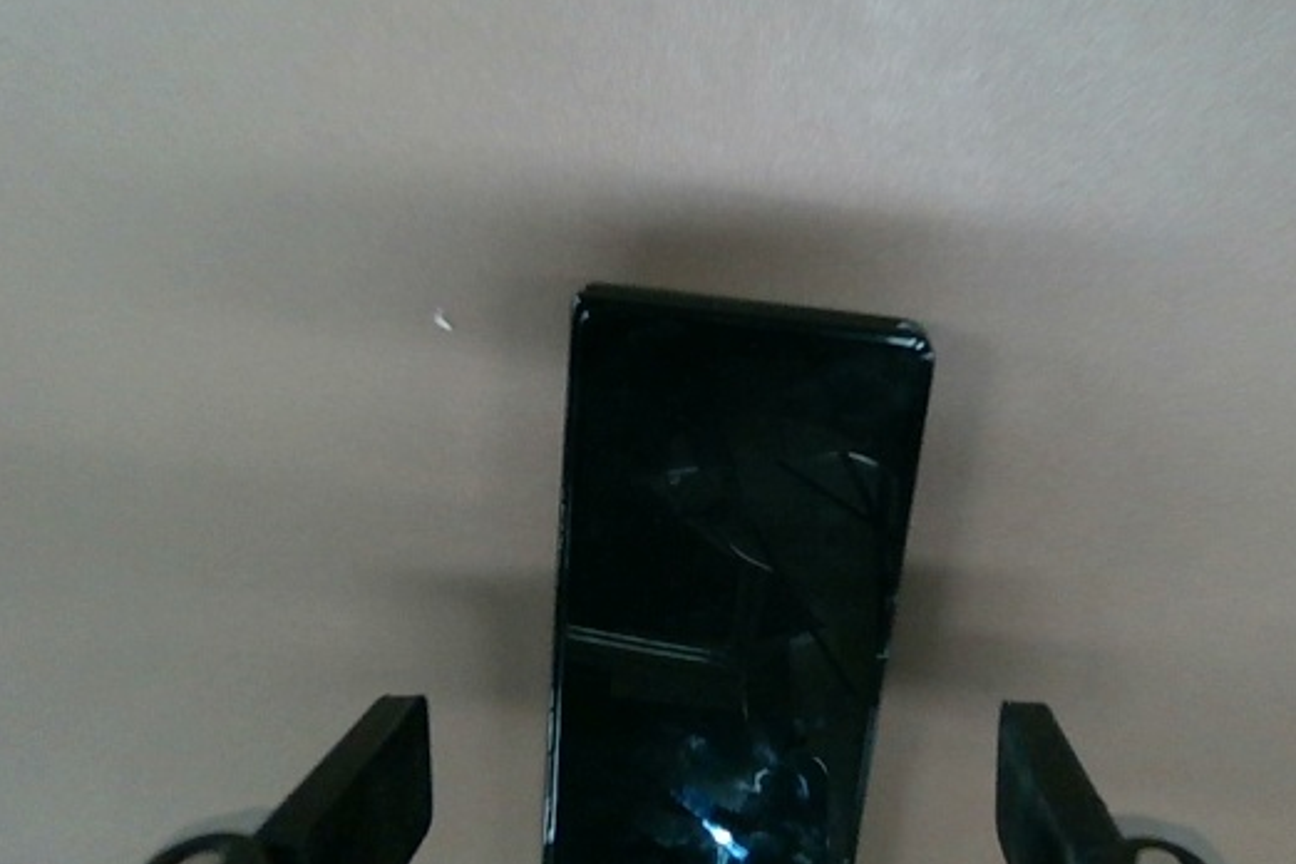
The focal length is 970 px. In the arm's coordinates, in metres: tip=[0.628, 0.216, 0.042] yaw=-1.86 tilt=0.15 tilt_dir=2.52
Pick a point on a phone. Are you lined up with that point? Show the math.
Phone: at (733, 594)
Where the gripper would land: (730, 647)
Error right in the picture: about 0.001 m
Error up in the picture: about 0.011 m
Picture right, in the arm's axes = (cos(yaw), sin(yaw)) = (cos(-1.86), sin(-1.86)) = (-0.285, -0.958)
Picture up, in the arm's axes = (-sin(yaw), cos(yaw)) = (0.958, -0.285)
Move = error right * picture right + error up * picture up = 0.001 * (-0.285, -0.958) + 0.011 * (0.958, -0.285) = (0.010, -0.004) m
Target = tip + move = (0.628, 0.216) + (0.010, -0.004) = (0.638, 0.212) m
Length of the move = sqrt(0.010^2 + (-0.004)^2) = 0.011 m
Lined up (within 0.02 m)? 0.011 < 0.02, so yes
